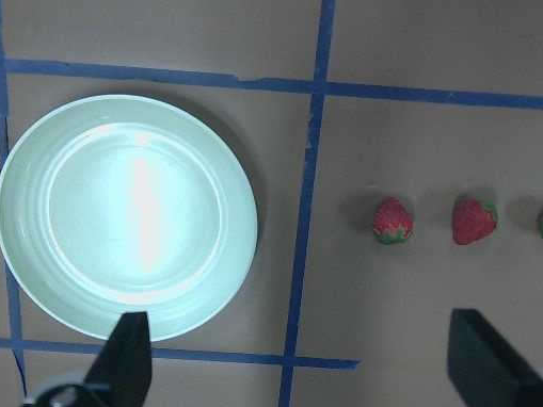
How far are the spot at pixel <163, 253> and the spot at pixel <108, 163> from each other?
[1] 8.3 cm [2] 4.1 cm
1
What's the depth to the spot at pixel <221, 283>?
[1] 22.9 cm [2] 7.7 cm [3] 13.3 cm [4] 39.6 cm
4
Work out how far the spot at pixel <108, 163> is from the camera's viewpoint.
[1] 37.8 cm [2] 17.7 cm [3] 55.1 cm [4] 25.9 cm
1
Who's closer to the camera, the spot at pixel <251, 302> or the spot at pixel <202, 44>?
[1] the spot at pixel <202, 44> [2] the spot at pixel <251, 302>
1
What is the distance between the camera and the spot at pixel <498, 222>?
[1] 69.6 cm [2] 119.4 cm [3] 40.6 cm [4] 204.7 cm
3
I'd like the distance from the camera to the spot at pixel <254, 110>.
[1] 19.1 cm [2] 37.5 cm [3] 73.9 cm [4] 9.7 cm
2
Find the distance between the spot at pixel <163, 253> and the camera.
[1] 67.8 cm [2] 115.1 cm [3] 23.5 cm [4] 39.9 cm
4
